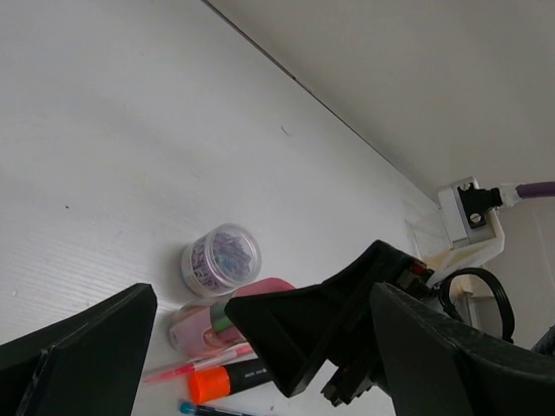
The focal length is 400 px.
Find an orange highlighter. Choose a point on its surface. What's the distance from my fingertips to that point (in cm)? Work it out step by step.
Where the fingertips would meet: at (261, 291), depth ≈ 14.9 cm
Orange highlighter: at (224, 381), depth ≈ 34.2 cm
Forward = object depth - fingertip depth = 34.2 - 14.9 = 19.3 cm
Right of the fingertips ≈ -4.0 cm
Down from the fingertips ≈ 9.9 cm
Straight-line distance = sqrt(forward^2 + right^2 + down^2) = sqrt(19.3^2 + (-4.0)^2 + 9.9^2) = 22.1 cm
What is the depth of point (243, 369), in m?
0.362
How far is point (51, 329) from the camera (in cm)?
9.7
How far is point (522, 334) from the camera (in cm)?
81.7
